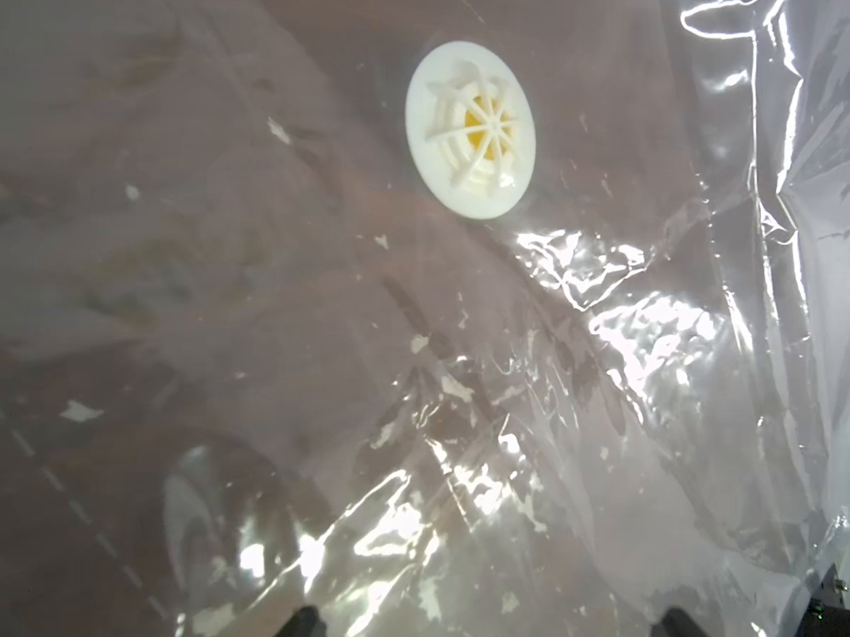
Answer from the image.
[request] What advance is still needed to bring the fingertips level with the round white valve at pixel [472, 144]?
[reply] 11.9 cm more.
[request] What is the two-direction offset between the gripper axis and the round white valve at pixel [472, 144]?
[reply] It's 0.4 cm to the left and 6.1 cm up.
